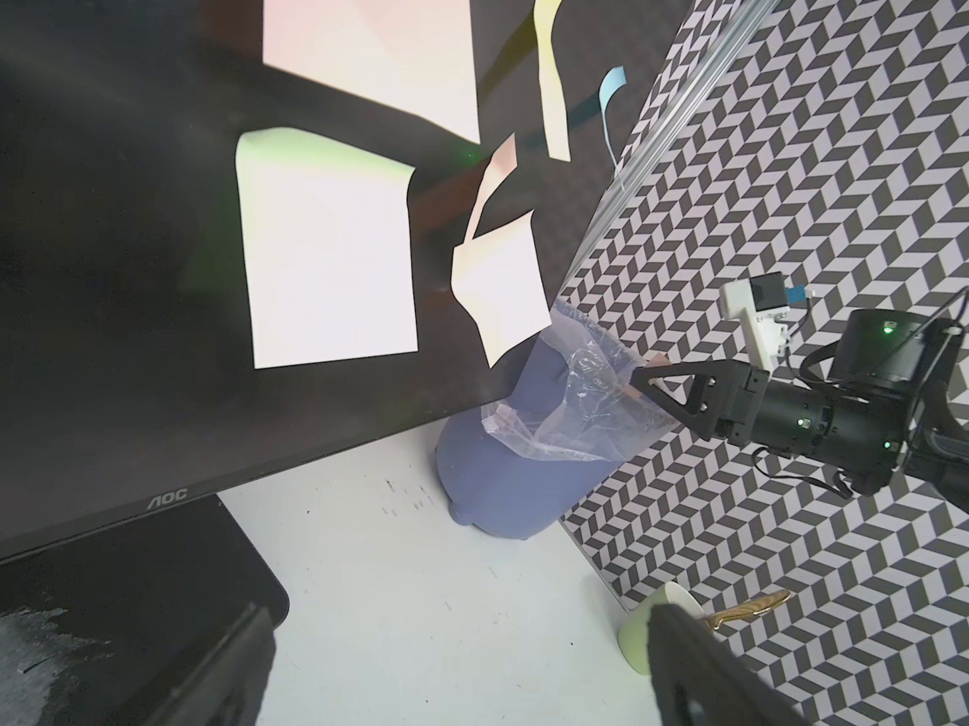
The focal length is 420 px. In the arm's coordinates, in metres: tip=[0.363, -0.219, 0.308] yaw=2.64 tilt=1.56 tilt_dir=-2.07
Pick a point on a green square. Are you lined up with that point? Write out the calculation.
Green square: at (331, 256)
Spot straight below the gripper: below the picture
Offset right in the picture ~ -0.059 m
Offset up in the picture ~ 0.117 m
Picture right, in the arm's axes = (cos(yaw), sin(yaw)) = (cos(2.64), sin(2.64)) = (-0.877, 0.481)
Picture up, in the arm's axes = (-sin(yaw), cos(yaw)) = (-0.481, -0.877)
Move = offset right * picture right + offset up * picture up = -0.059 * (-0.877, 0.481) + 0.117 * (-0.481, -0.877) = (-0.005, -0.131) m
New position = tip + move = (0.363, -0.219) + (-0.005, -0.131) = (0.358, -0.350) m
Distance to move = sqrt((-0.005)**2 + (-0.131)**2) = 0.131 m
Lined up (within 0.02 m)? 0.131 >= 0.02, so no
